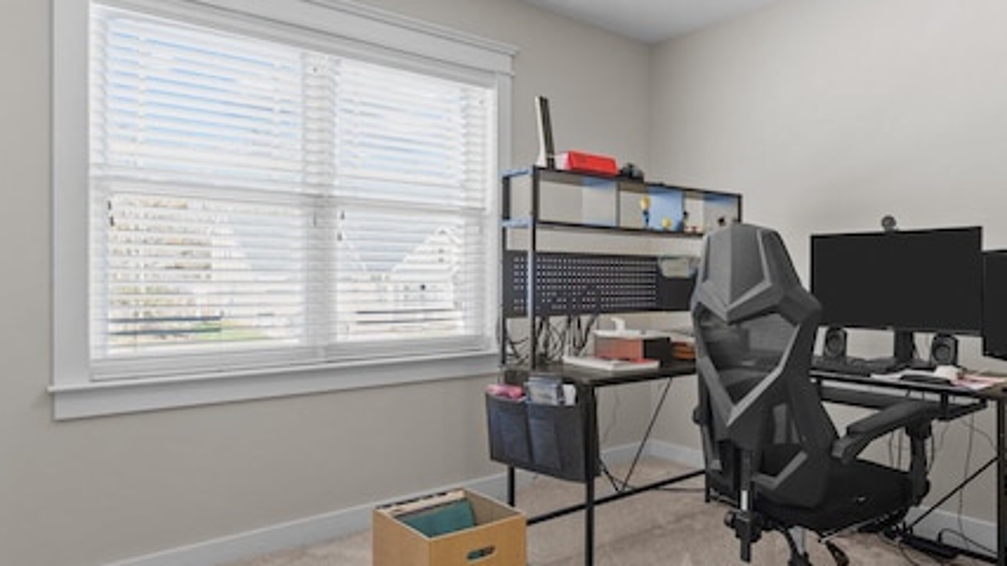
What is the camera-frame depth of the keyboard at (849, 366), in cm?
279.1
